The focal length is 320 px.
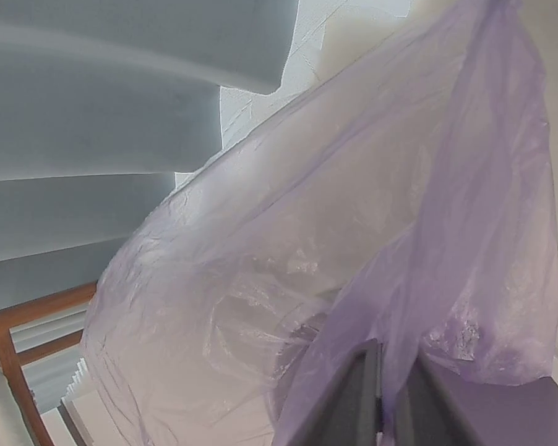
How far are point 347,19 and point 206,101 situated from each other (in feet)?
0.820

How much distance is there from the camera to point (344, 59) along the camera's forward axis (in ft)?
1.313

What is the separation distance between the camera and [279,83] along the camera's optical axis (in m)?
0.426

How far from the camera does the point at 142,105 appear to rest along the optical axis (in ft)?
1.393

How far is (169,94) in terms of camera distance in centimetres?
45.1

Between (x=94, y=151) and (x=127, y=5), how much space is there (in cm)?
19.4

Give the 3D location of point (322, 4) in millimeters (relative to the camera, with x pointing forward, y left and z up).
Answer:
(409, -46, 321)

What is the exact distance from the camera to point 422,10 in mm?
316

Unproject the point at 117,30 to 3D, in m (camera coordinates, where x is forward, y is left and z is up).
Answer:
(0.252, 0.153, 0.158)

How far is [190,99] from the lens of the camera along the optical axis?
477 millimetres

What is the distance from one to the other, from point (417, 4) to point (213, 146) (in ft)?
1.218

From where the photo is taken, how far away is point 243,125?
54.3cm

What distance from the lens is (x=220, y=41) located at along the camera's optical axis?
1.088 feet

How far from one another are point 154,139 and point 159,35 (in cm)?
18.6

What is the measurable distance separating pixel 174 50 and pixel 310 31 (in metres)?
0.229

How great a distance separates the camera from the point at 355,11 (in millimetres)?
377

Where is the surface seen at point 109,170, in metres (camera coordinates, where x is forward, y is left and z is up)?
(0.410, 0.222, 0.061)
